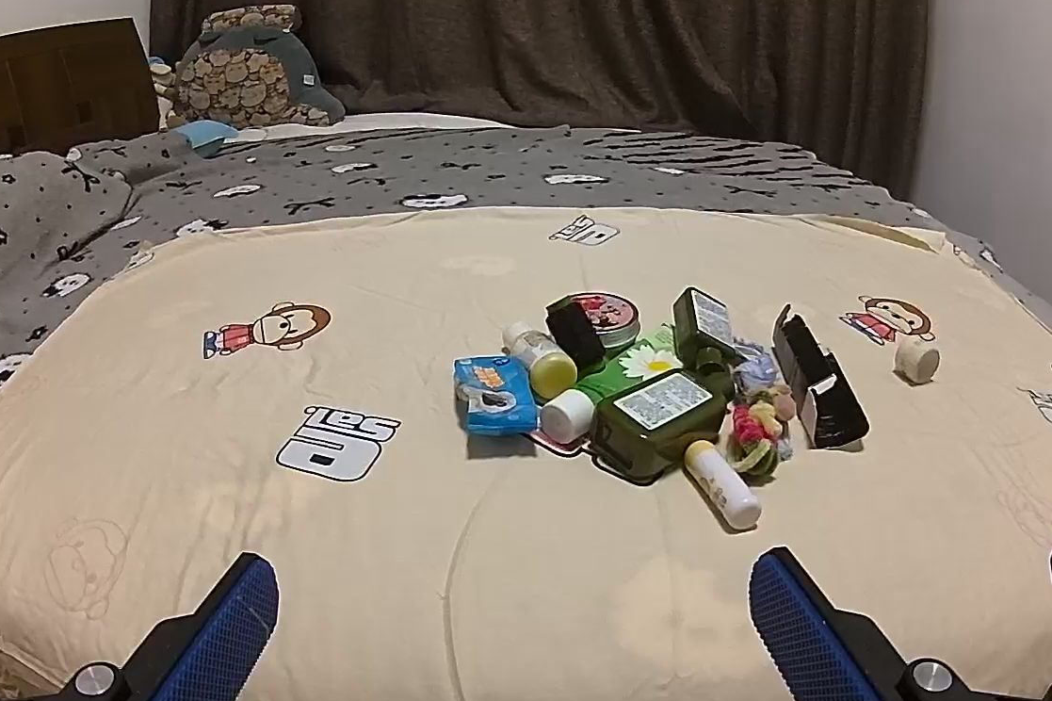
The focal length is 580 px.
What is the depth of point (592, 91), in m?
1.482
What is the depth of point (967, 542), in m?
0.252
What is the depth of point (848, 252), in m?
0.625
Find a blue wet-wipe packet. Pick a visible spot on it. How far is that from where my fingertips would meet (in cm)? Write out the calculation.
Where the fingertips would meet: pixel (516, 544), depth: about 13.1 cm
Blue wet-wipe packet: pixel (493, 387), depth: about 35.1 cm
Ahead = object depth - fingertip depth = 35.1 - 13.1 = 22.0 cm
Right of the fingertips: about -1.4 cm
Down from the fingertips: about -3.8 cm
Total distance = sqrt(ahead^2 + right^2 + down^2) = sqrt(22.0^2 + (-1.4)^2 + (-3.8)^2) = 22.4 cm
